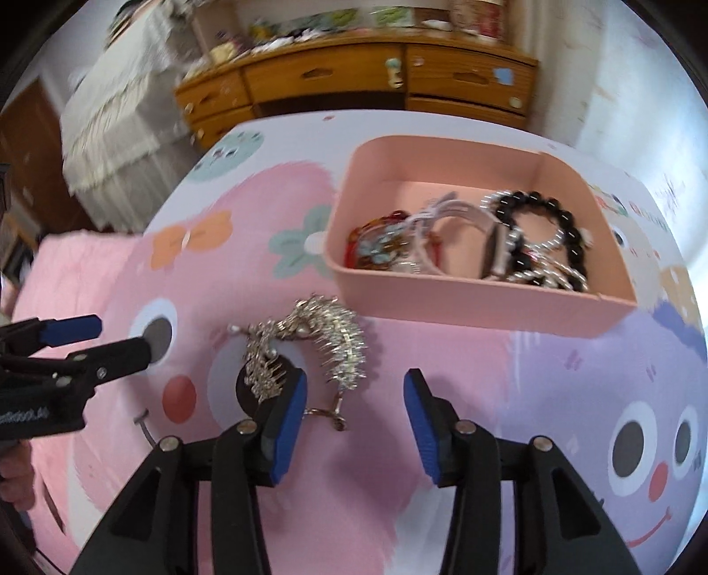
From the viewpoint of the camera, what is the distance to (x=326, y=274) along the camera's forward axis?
0.575ft

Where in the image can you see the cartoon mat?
(472,369)

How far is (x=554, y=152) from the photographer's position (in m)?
0.222

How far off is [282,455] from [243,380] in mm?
89

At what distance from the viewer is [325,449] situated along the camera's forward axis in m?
0.126

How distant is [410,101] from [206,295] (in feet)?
2.361

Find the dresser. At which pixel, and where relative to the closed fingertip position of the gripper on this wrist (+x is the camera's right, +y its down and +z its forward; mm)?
(354,84), offset (-2, -640, 431)

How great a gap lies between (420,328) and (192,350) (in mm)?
152

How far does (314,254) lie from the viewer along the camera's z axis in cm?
18.4

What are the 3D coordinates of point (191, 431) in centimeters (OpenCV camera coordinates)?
(-10.5, 8.1, 13.6)

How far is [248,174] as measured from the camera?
0.249 m

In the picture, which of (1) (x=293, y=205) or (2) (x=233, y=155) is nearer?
(1) (x=293, y=205)

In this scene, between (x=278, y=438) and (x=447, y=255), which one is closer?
(x=278, y=438)

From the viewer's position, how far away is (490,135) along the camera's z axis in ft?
0.790

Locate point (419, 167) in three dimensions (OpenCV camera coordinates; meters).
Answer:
(0.051, -0.109, 0.191)

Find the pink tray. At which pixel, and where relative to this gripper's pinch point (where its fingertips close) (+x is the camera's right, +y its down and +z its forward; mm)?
(487, 305), offset (63, -36, -8)

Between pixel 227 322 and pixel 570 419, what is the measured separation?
0.745 ft

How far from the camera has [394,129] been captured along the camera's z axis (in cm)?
25.7

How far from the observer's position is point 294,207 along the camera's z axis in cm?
21.1

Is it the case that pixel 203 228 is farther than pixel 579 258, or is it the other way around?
pixel 203 228
